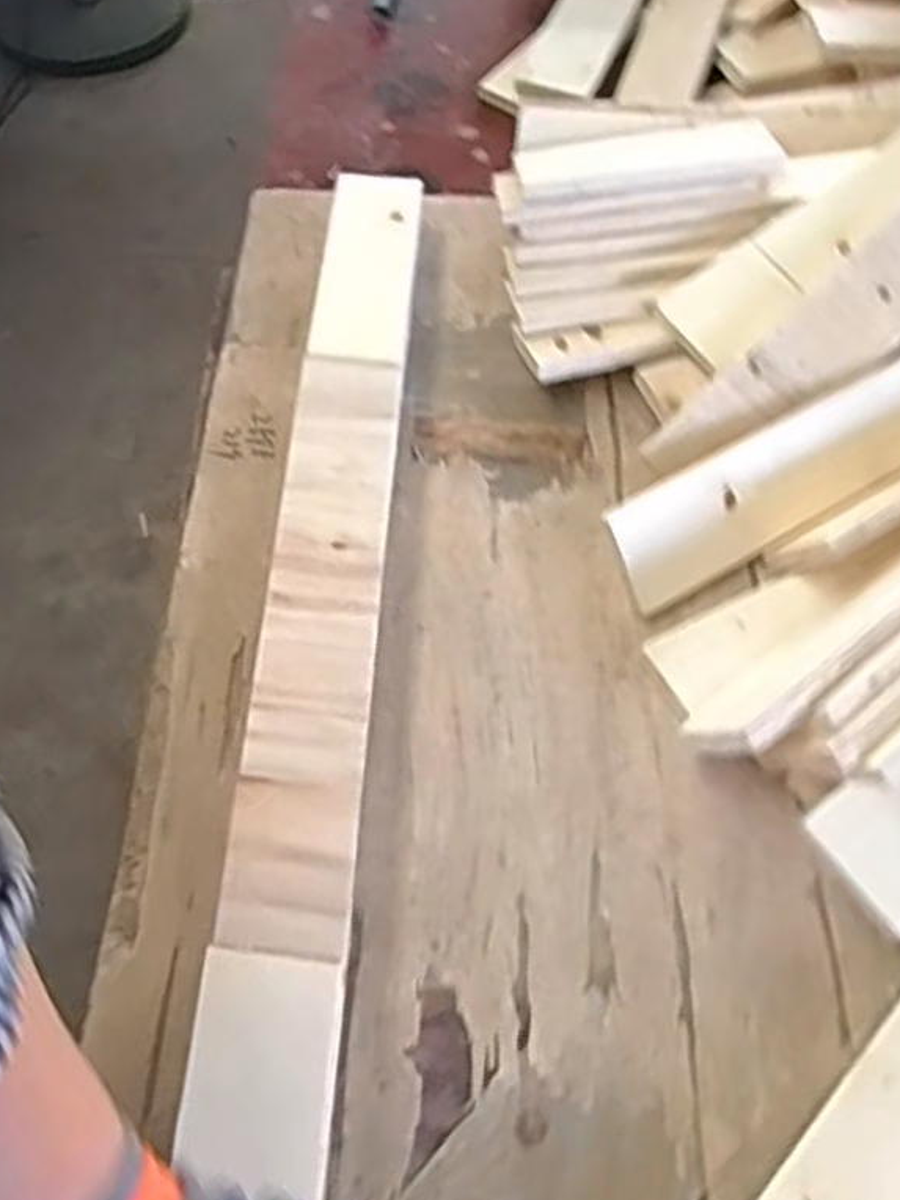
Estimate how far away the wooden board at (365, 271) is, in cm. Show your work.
Endpoints: (376, 176), (353, 362)
True size ≈ 14.7 cm
Apparent size = √((376 - 353)² + (362 - 176)²) = 187 px
Focal length ≈ 1090 px
Depth = focal length · true size / apparent size = 1090 · 14.7 / 187 = 85.7 cm
